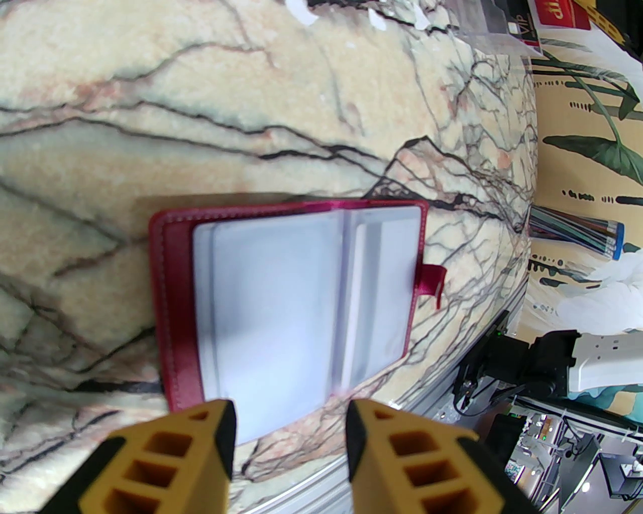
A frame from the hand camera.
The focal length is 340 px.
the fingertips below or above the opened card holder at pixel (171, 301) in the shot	below
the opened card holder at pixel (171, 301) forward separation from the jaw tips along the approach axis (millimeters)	19
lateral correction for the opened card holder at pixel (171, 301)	left
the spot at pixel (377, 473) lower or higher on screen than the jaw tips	lower
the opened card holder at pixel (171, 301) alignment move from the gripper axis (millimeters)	31 left; 24 up
